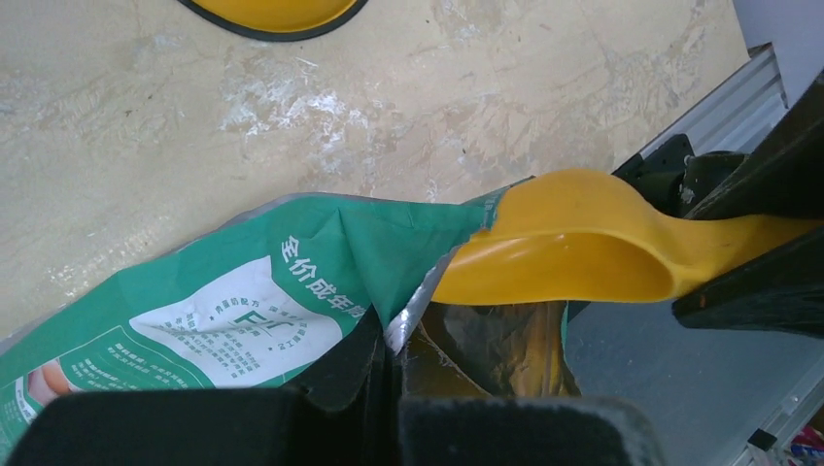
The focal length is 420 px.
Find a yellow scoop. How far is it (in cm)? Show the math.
Position in the image: (579, 243)
Edge pixels: (627, 184), (629, 301)
Size in pixels = sqrt((629 - 627)**2 + (301 - 184)**2) = 117 px
True size ~ 4.3 cm
Depth = focal length * true size / size in pixels = 420 * 4.3 / 117 = 15.4 cm
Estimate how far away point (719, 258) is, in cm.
13.1
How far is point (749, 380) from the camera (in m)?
0.640
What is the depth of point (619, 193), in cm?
13.9
